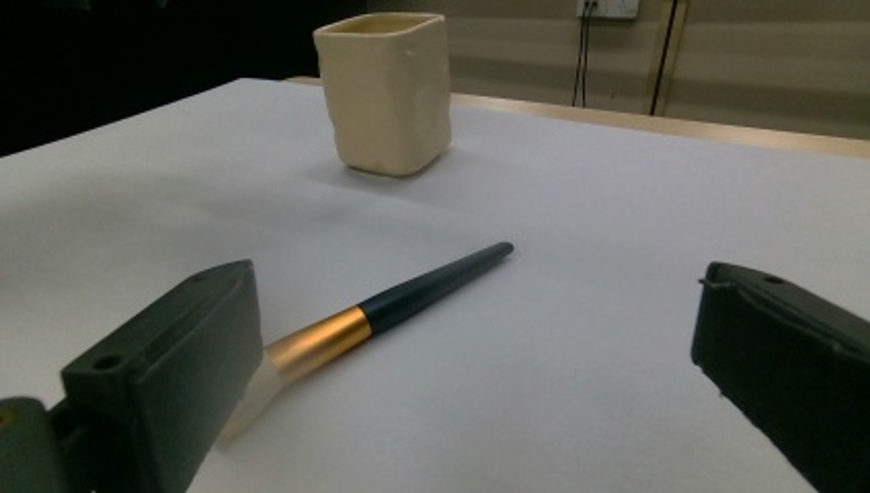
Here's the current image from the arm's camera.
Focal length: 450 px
Work out which of the gold ferrule and the cream square cup is closer to the camera. The gold ferrule
how far is it the cream square cup at (x=382, y=50) to the gold ferrule at (x=312, y=346) 202mm
What is the maximum extent of the gold ferrule? 44mm
What's the minimum gripper opening that fits around the gold ferrule? 18mm
